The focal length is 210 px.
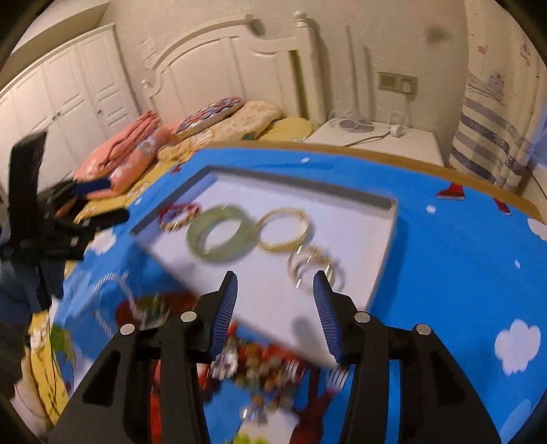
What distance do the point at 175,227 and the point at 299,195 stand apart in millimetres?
174

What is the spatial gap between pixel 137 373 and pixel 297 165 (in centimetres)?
31.8

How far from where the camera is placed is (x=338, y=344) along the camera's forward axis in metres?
0.067

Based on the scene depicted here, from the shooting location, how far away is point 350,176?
0.905ft

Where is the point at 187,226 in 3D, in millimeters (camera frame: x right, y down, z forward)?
(-119, 1, 271)

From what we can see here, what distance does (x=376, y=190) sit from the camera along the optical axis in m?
0.250

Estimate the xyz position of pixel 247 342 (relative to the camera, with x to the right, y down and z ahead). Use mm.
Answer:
(-22, 94, 152)

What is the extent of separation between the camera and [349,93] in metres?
0.780

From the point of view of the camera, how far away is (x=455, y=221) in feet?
0.607

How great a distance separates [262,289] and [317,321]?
0.058 m

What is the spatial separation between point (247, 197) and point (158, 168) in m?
0.896

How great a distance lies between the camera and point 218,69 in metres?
0.945

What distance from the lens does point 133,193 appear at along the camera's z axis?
0.811 m

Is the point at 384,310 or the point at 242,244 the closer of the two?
the point at 384,310

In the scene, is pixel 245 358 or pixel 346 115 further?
pixel 346 115

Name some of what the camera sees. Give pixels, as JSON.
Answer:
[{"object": "thin bangles", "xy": [297, 270]}]

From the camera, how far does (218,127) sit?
0.828 metres

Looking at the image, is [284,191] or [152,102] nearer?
[284,191]
